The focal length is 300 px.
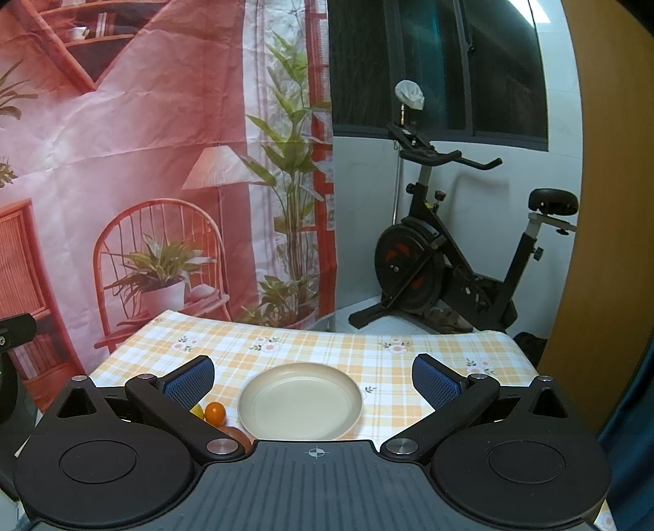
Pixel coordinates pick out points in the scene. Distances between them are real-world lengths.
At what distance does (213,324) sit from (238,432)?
41.6cm

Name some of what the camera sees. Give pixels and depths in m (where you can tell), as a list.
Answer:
- yellow fruit [197, 411]
- empty plate [300, 402]: 0.480 m
- brown fruit [237, 435]
- yellow checked cloth [319, 347]: 0.637 m

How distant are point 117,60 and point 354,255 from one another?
59.69 inches

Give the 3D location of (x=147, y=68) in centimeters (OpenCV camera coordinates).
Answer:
(-44.3, -58.2, 56.8)

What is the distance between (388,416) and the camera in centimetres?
44.2

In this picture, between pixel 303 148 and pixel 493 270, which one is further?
pixel 493 270

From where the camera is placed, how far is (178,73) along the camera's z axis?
25.00 inches

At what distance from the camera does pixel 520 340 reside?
1.223 metres

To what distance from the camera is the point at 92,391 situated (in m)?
0.069

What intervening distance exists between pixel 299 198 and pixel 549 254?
3.744 ft

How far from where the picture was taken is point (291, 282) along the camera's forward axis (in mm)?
1154

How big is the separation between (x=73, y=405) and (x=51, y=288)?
78.7cm

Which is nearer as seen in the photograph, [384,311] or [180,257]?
[180,257]

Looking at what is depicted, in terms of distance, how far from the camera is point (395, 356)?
0.590 m

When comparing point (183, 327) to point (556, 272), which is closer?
point (183, 327)

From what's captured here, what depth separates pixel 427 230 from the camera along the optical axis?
1.352 meters

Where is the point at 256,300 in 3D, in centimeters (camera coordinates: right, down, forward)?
(-20.1, 5.2, 107.1)

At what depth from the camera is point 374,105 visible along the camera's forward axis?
5.413 ft
